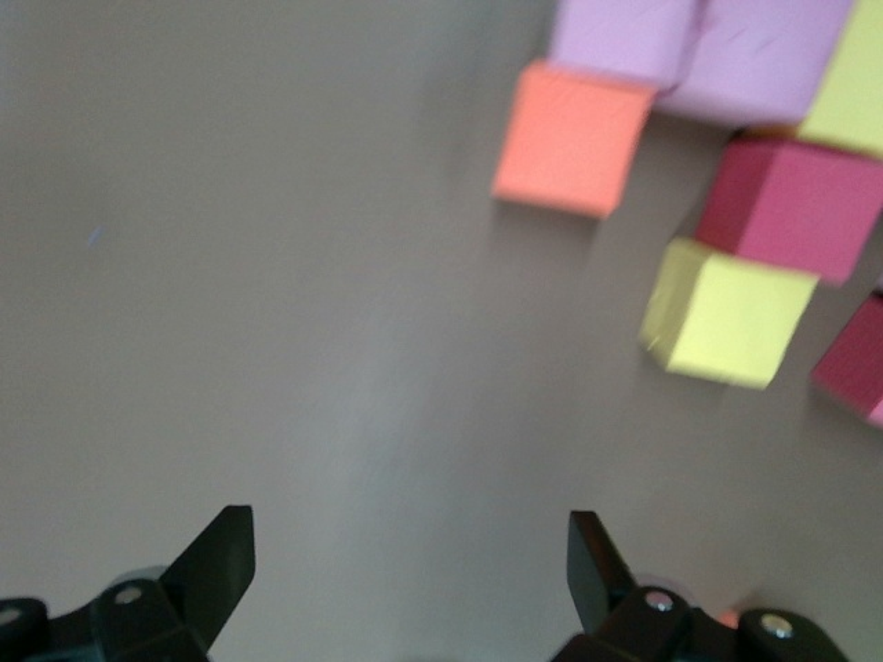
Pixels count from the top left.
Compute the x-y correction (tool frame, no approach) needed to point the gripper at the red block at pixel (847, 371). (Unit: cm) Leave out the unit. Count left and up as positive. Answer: [-25.4, 2.7]
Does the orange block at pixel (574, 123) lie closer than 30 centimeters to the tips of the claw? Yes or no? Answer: yes
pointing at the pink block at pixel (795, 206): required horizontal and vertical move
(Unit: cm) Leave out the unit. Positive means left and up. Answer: [-18.2, 11.8]
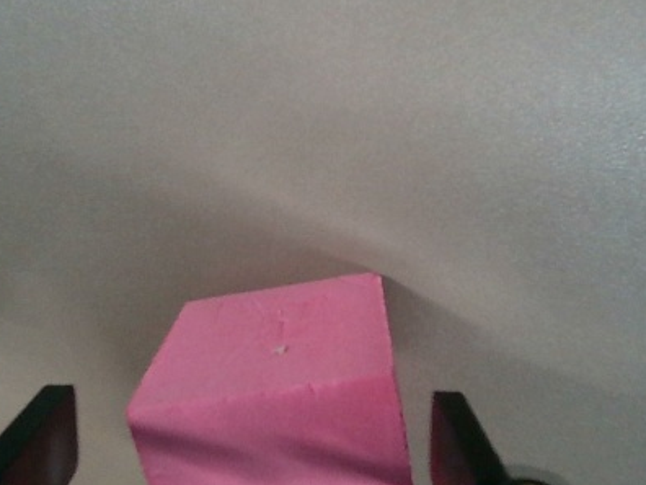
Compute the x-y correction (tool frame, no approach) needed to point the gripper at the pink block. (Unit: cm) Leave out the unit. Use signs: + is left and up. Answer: [-0.4, 1.7]
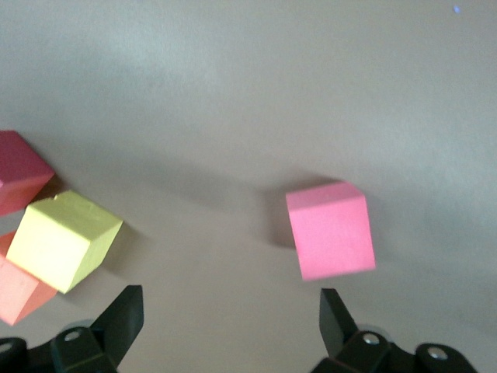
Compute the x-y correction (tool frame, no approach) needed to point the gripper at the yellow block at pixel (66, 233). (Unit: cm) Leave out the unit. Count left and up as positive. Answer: [14.9, 1.6]
